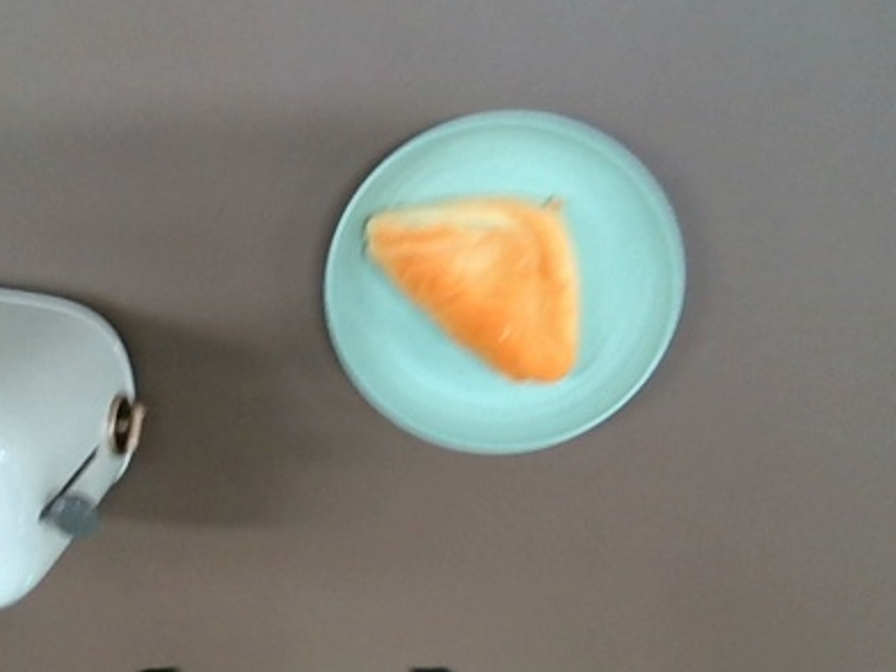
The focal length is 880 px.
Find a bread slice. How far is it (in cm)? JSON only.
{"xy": [488, 261], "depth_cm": 47.4}
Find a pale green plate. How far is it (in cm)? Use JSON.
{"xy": [421, 380], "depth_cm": 54.3}
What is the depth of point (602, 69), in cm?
46.8
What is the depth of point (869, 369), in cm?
52.0
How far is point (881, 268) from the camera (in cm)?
49.6
